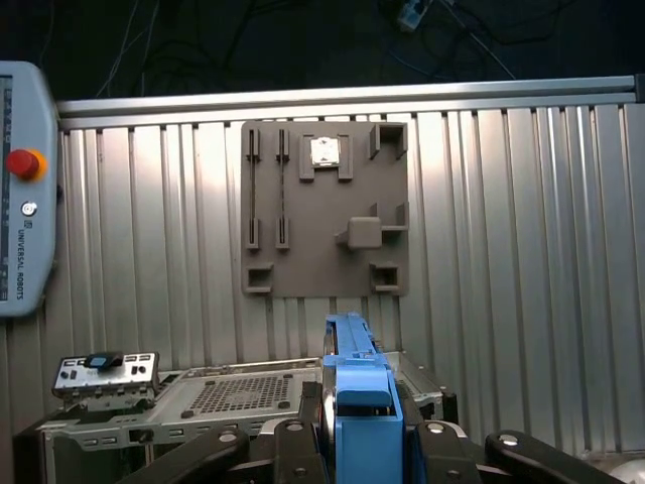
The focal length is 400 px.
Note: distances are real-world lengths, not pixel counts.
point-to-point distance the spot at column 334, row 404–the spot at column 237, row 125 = 443 millimeters
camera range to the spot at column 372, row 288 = 493 millimeters
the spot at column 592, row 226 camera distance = 516 millimeters
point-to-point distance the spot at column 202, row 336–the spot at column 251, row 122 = 271 millimeters
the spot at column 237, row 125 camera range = 502 millimeters
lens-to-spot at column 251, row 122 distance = 493 millimeters
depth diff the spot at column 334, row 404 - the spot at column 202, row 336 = -367 millimeters
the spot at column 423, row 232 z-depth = 508 millimeters
